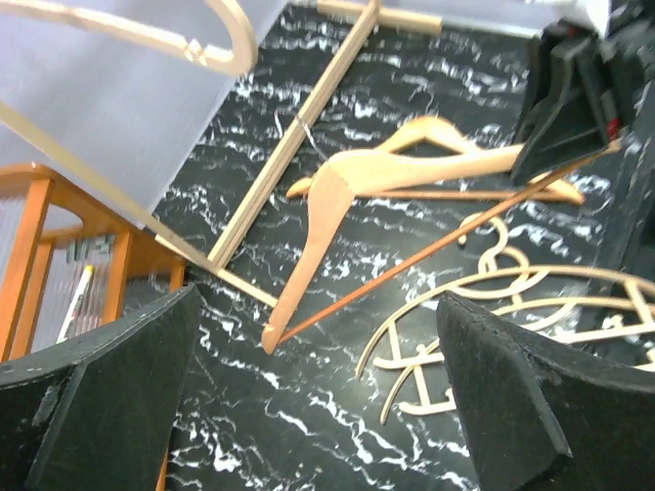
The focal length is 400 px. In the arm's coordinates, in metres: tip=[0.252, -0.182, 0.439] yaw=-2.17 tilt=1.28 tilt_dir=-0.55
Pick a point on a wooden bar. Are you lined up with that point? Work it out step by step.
Wooden bar: pixel (24, 251)
Spot straight below the gripper: (382, 387)
Gap right in the image ≈ -0.320 m
Gap up in the image ≈ 0.106 m
Image right, in the arm's axes = (cos(yaw), sin(yaw)) = (cos(-2.17), sin(-2.17)) = (-0.564, -0.826)
Image up, in the arm's axes = (-sin(yaw), cos(yaw)) = (0.826, -0.564)
Move = gap right × image right + gap up × image up = -0.320 × (-0.564, -0.826) + 0.106 × (0.826, -0.564) = (0.268, 0.205) m
Goal = tip + move = (0.252, -0.182) + (0.268, 0.205) = (0.520, 0.023) m
Distance to move = √(0.268² + 0.205²) = 0.337 m
Lined up (within 0.02 m)? 0.337 ≥ 0.02, so no
